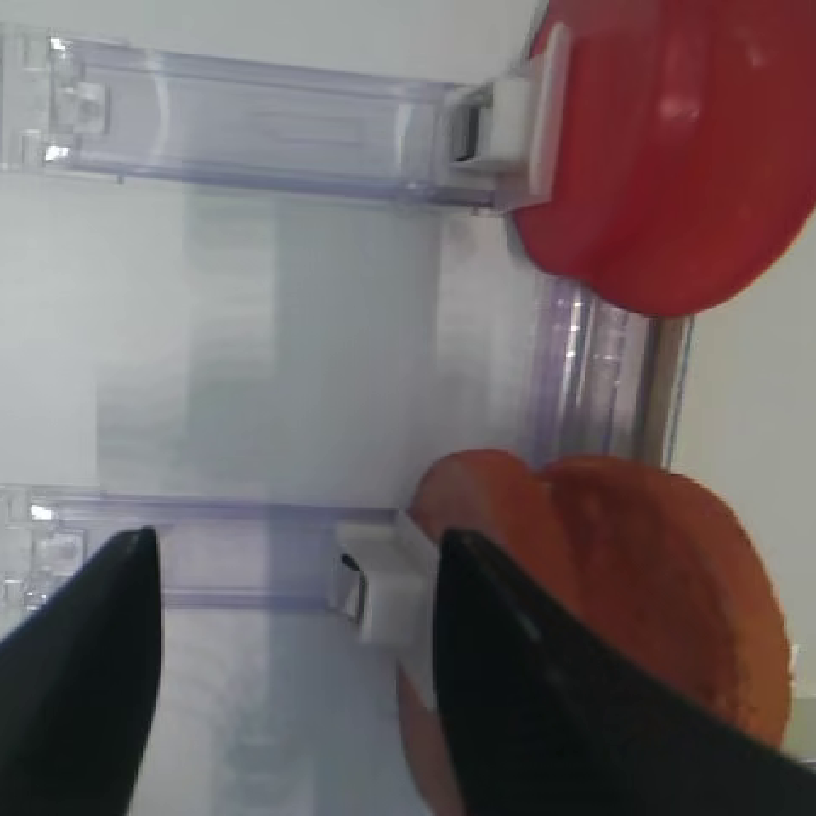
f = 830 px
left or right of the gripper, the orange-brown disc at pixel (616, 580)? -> Right for the orange-brown disc at pixel (616, 580).
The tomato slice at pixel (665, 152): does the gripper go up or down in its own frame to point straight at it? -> For pointing at the tomato slice at pixel (665, 152), the required vertical shift in gripper coordinates is up.
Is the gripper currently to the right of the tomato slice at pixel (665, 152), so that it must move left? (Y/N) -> N.
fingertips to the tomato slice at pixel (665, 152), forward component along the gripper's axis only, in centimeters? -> About 8.6 centimeters, forward only.
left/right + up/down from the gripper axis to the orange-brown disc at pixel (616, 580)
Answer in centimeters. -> It's 8.0 centimeters to the right and 5.5 centimeters down in the gripper's frame.
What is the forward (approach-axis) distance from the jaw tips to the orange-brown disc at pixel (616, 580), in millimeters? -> 72 millimeters along the approach axis.
